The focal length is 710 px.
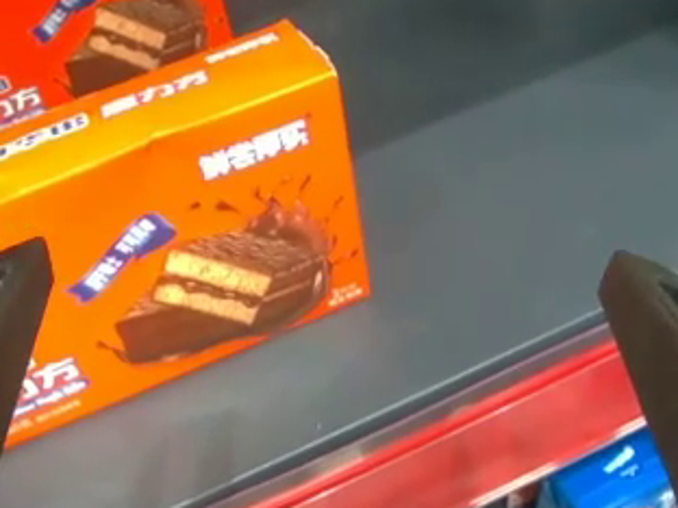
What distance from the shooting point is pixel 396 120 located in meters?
0.366

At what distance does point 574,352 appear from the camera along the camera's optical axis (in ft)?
0.855

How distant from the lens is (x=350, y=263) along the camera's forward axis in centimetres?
27.0

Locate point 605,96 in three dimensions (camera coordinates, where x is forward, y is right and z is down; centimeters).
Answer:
(35.8, 12.5, -7.4)

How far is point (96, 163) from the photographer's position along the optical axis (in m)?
0.199

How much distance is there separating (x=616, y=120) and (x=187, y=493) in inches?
9.93

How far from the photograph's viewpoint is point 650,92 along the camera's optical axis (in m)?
0.355

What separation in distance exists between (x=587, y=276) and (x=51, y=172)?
0.198 m

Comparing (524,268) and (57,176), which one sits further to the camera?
(524,268)

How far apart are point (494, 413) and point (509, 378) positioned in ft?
0.045

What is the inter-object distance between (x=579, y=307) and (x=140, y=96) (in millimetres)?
173

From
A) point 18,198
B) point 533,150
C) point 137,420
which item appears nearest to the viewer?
point 18,198

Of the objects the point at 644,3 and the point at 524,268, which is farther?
the point at 644,3

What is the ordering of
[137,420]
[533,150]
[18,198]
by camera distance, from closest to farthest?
1. [18,198]
2. [137,420]
3. [533,150]

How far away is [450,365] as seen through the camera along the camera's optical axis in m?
0.260

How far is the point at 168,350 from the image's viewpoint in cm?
25.9

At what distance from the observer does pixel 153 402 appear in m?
0.264

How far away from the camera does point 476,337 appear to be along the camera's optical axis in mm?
268

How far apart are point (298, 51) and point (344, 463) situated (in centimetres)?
13.6

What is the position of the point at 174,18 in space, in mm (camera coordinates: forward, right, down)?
(389, -89, -127)

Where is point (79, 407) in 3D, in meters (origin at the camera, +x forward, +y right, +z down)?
(0.256, -0.097, 0.057)

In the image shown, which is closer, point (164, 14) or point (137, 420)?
point (137, 420)

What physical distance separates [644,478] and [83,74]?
0.465 meters
